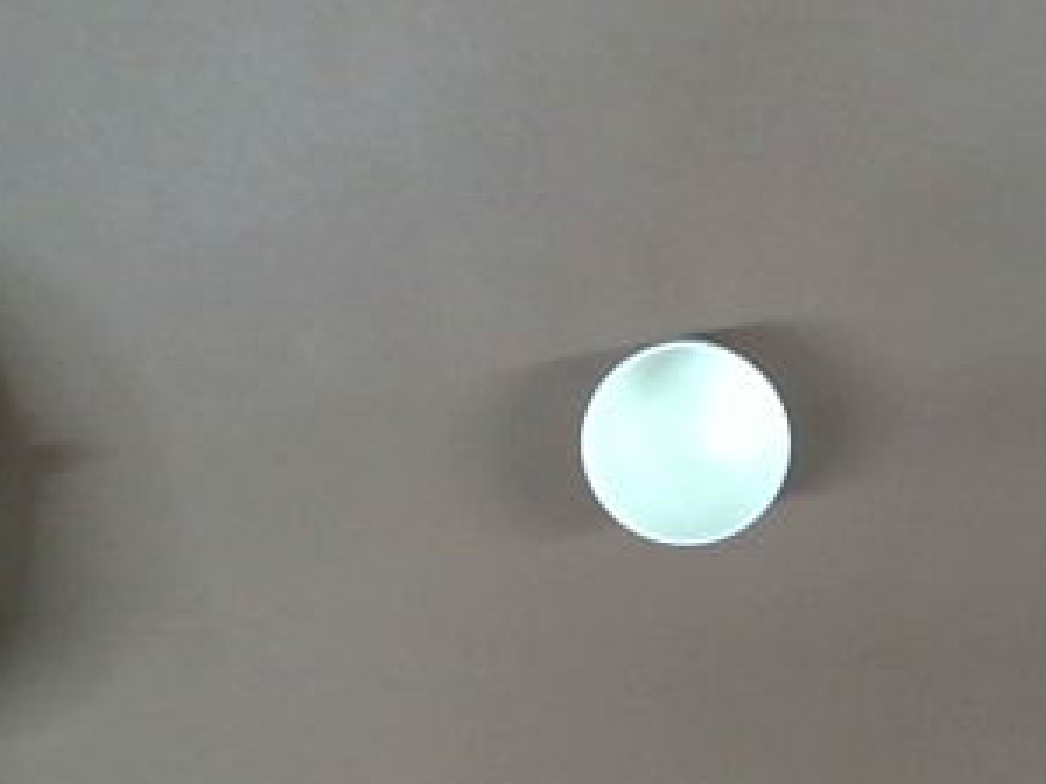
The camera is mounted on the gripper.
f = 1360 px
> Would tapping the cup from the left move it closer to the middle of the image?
no
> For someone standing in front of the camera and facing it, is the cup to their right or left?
left
